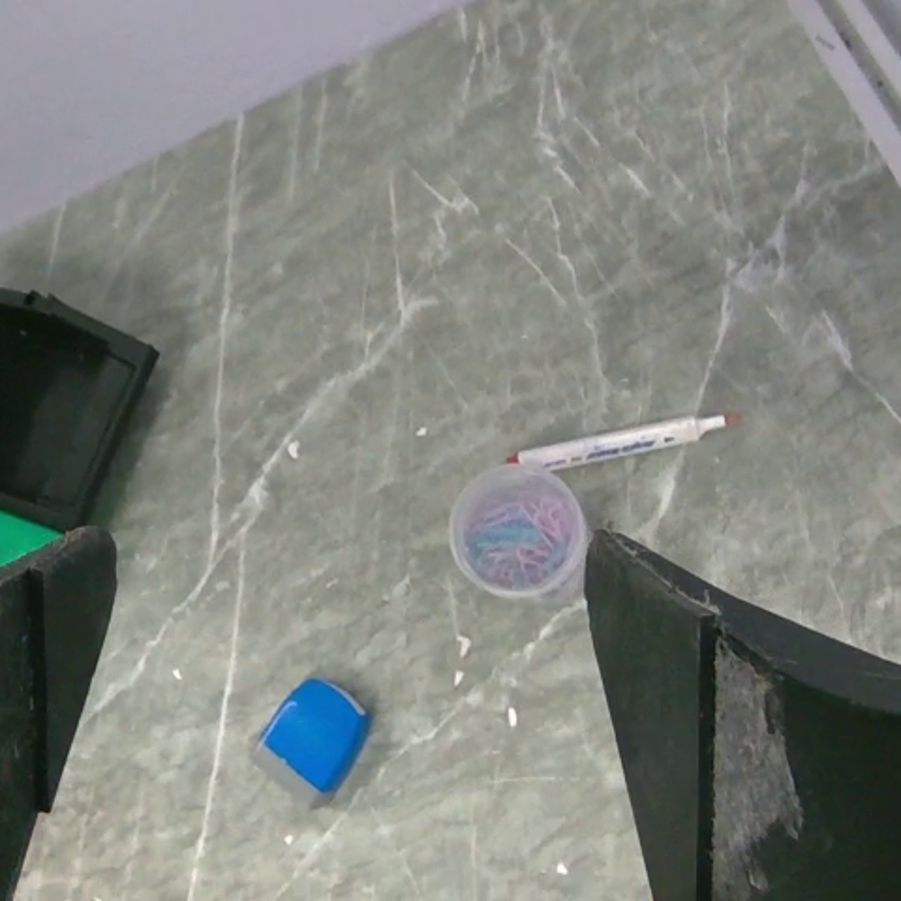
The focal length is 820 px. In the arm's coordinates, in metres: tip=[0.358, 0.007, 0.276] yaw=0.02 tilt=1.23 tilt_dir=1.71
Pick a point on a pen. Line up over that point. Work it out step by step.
Pen: pixel (642, 440)
Spot straight below the gripper: (558, 663)
Gap right in the image ≈ 0.050 m
Gap up in the image ≈ 0.103 m
Image right, in the arm's axes = (cos(yaw), sin(yaw)) = (cos(0.02), sin(0.02)) = (1.000, 0.020)
Image up, in the arm's axes = (-sin(yaw), cos(yaw)) = (-0.020, 1.000)
Move = gap right × image right + gap up × image up = 0.050 × (1.000, 0.020) + 0.103 × (-0.020, 1.000) = (0.048, 0.104) m
New position = tip + move = (0.358, 0.007) + (0.048, 0.104) = (0.406, 0.111) m
Distance to move = √(0.048² + 0.104²) = 0.115 m
Already lined up (within 0.02 m)? 0.115 ≥ 0.02, so no
